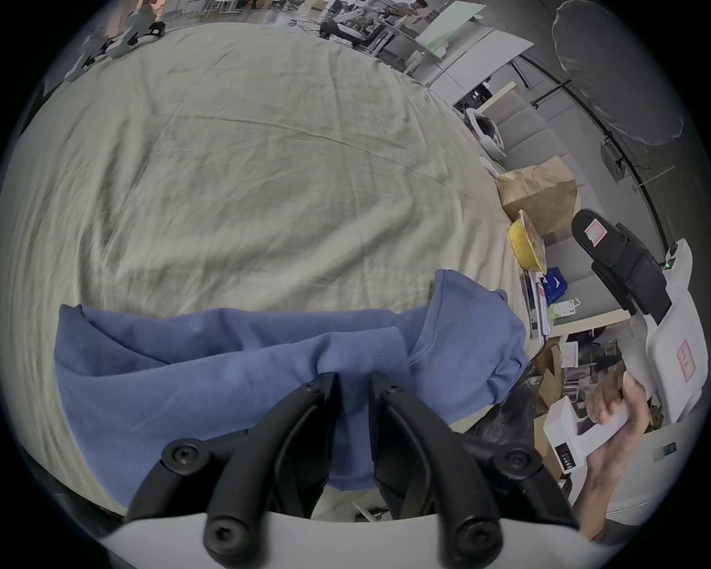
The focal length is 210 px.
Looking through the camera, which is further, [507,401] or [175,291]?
[507,401]

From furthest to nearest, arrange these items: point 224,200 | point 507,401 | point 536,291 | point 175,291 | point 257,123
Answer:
point 536,291, point 507,401, point 257,123, point 224,200, point 175,291

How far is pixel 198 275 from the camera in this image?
0.111m

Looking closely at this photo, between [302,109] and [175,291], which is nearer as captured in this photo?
[175,291]

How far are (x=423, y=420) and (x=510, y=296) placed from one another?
40.0 cm

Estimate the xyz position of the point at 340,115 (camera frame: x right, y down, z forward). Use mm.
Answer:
(-21, -237, 231)

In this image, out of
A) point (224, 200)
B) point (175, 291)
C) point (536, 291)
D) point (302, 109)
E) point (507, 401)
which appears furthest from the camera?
point (536, 291)

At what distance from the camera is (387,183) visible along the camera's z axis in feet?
0.752

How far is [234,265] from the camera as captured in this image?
0.126m

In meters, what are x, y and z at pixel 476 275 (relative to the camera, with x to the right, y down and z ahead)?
(0.180, -0.015, 0.281)

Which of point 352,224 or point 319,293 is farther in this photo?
point 352,224

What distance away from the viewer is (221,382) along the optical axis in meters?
0.086

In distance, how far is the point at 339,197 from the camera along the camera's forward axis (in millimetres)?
186

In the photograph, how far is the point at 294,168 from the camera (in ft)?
0.556

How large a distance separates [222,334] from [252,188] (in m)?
0.113

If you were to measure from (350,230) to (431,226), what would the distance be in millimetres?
125

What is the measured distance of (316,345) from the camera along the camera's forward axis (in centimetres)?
11.0

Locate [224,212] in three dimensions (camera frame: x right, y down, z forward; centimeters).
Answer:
(-9.6, -5.3, 12.9)

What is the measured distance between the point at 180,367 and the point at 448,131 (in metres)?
0.714

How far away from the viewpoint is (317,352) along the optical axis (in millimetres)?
109

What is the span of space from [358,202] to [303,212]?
0.060 metres

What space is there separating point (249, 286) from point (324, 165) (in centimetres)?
14.1

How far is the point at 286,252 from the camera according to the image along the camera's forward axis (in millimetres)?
147
